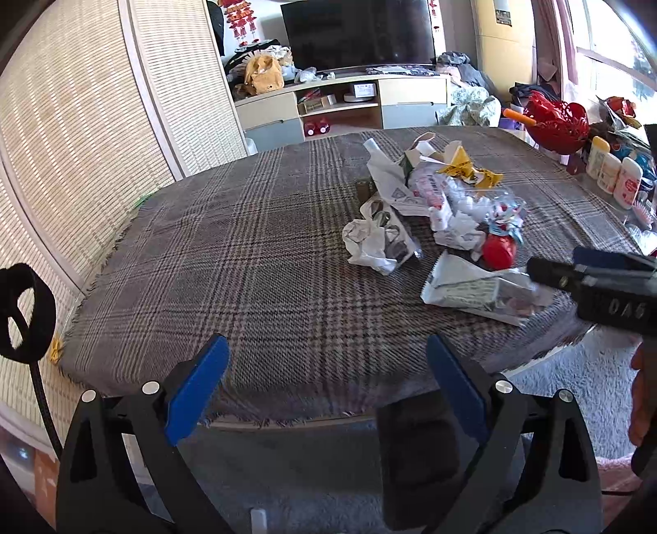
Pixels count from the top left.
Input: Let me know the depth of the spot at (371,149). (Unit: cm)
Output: 27.8 cm.
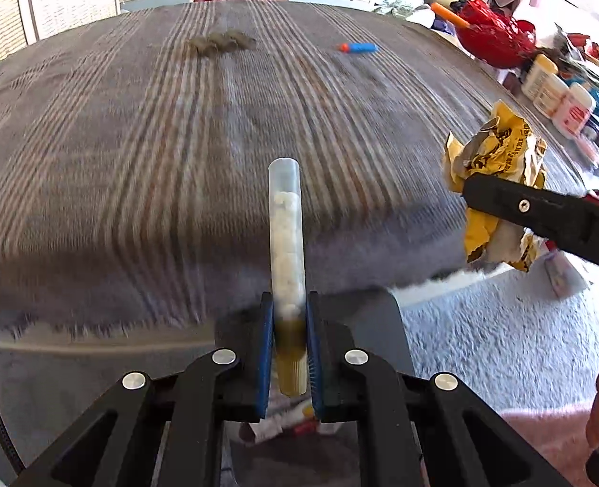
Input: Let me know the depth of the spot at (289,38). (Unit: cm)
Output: 29.6 cm.
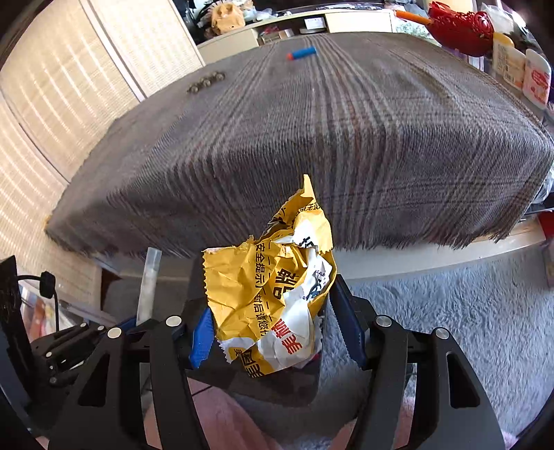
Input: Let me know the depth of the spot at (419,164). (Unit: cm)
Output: 12.8 cm.
